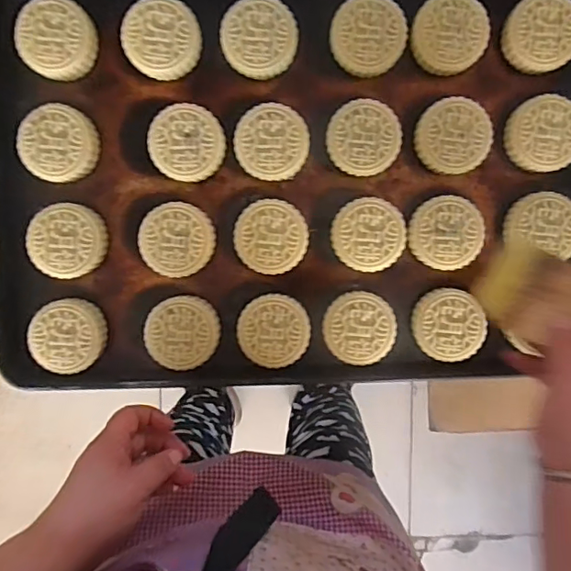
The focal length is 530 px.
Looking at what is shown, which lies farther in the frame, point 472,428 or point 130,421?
point 472,428

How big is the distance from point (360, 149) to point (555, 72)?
0.210m

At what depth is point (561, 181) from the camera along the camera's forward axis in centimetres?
51.4

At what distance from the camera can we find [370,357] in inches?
20.61

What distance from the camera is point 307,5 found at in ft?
1.655

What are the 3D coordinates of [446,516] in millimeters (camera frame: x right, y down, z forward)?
(406, 576, 1320)

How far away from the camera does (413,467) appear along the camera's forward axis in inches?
51.42

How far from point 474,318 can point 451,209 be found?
11.0cm

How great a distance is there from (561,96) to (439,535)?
1.165 m

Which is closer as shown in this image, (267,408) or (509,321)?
(509,321)

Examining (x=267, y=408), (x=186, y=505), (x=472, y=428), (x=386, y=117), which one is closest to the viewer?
(x=386, y=117)

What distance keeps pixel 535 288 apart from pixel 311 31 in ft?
1.061

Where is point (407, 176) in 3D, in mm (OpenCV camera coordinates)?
(125, -111, 525)

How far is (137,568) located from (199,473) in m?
0.200

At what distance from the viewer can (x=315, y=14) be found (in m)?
0.506

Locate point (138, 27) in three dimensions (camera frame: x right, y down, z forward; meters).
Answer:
(-0.137, -0.243, 0.492)

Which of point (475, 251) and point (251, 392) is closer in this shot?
point (475, 251)

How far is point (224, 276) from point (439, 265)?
0.217m

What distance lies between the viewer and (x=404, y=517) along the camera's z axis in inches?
51.90

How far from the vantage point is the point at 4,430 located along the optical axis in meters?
1.310

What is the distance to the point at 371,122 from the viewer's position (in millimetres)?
498

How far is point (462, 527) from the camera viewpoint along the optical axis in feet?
4.303

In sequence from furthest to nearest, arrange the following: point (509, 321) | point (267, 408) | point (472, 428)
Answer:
point (267, 408), point (472, 428), point (509, 321)
